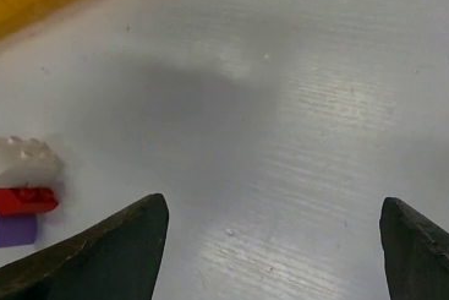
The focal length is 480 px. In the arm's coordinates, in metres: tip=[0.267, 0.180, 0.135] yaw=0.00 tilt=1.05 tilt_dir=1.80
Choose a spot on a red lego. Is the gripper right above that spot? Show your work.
Red lego: pixel (5, 200)
Where the gripper would land: (363, 209)
Error right in the image: about -0.227 m
Error up in the image: about 0.006 m
Image right, in the arm's axes = (cos(yaw), sin(yaw)) = (cos(0.00), sin(0.00)) = (1.000, 0.000)
Image up, in the arm's axes = (-sin(yaw), cos(yaw)) = (0.000, 1.000)
Move = error right * image right + error up * image up = -0.227 * (1.000, 0.000) + 0.006 * (0.000, 1.000) = (-0.227, 0.006) m
Goal = tip + move = (0.267, 0.180) + (-0.227, 0.006) = (0.040, 0.186) m
Length of the move = sqrt((-0.227)^2 + 0.006^2) = 0.227 m
Lined up (within 0.02 m)? 0.227 >= 0.02, so no
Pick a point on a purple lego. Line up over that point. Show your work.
Purple lego: pixel (3, 230)
Where the gripper would land: (363, 209)
Error right in the image: about -0.232 m
Error up in the image: about -0.014 m
Image right, in the arm's axes = (cos(yaw), sin(yaw)) = (cos(0.00), sin(0.00)) = (1.000, 0.000)
Image up, in the arm's axes = (-sin(yaw), cos(yaw)) = (0.000, 1.000)
Move = error right * image right + error up * image up = -0.232 * (1.000, 0.000) + (-0.014) * (0.000, 1.000) = (-0.232, -0.014) m
Goal = tip + move = (0.267, 0.180) + (-0.232, -0.014) = (0.035, 0.166) m
Length of the move = sqrt((-0.232)^2 + (-0.014)^2) = 0.232 m
Lined up to begin with (within 0.02 m)? 0.232 >= 0.02, so no
